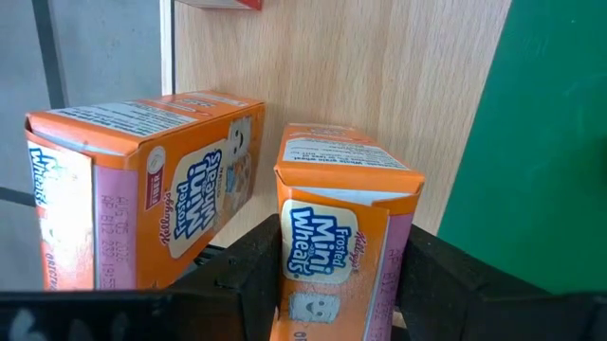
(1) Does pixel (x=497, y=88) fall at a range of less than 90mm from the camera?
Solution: No.
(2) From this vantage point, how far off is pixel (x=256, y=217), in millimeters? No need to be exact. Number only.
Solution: 232
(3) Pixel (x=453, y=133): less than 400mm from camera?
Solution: Yes.
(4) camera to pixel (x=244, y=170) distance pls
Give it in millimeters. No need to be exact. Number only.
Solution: 190
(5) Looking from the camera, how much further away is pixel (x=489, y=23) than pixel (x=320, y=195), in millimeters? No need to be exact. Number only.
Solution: 86
